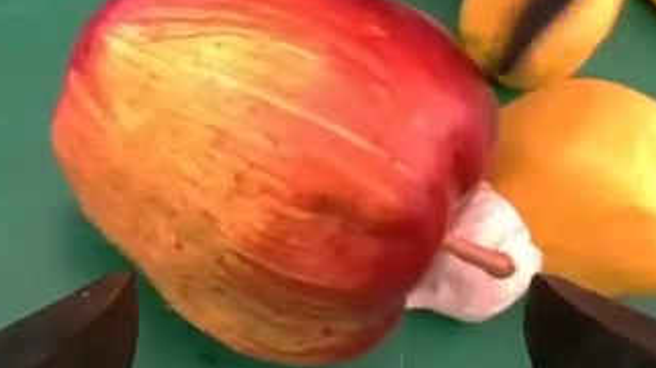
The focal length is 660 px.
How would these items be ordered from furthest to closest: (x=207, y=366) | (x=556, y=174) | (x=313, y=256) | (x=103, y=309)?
1. (x=556, y=174)
2. (x=207, y=366)
3. (x=313, y=256)
4. (x=103, y=309)

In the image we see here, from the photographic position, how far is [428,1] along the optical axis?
25.2 cm

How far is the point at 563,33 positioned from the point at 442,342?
102mm

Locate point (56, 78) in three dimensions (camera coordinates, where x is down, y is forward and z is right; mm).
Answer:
(-29, 177, -75)

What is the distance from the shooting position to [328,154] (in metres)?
0.105

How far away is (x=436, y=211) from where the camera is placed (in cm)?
11.2

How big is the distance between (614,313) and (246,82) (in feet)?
0.209

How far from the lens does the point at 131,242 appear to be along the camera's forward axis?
0.118 meters

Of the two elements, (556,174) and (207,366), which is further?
(556,174)

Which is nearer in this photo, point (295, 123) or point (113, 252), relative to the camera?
point (295, 123)

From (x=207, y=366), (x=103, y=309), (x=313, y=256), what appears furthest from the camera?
(x=207, y=366)

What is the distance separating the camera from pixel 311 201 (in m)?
0.105

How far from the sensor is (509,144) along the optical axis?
0.194 meters

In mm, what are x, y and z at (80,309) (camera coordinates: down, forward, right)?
(17, 86, -33)

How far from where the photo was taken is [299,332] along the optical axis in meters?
0.116

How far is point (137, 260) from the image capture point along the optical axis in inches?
4.77

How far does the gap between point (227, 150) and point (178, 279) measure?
26 mm

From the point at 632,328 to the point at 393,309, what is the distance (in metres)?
0.045

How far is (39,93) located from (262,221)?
9.9 cm

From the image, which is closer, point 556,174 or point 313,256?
point 313,256

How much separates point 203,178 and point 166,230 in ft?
0.041

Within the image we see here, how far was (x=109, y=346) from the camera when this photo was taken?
8.9 centimetres

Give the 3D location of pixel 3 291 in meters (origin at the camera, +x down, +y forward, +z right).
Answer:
(0.024, 0.140, -0.072)
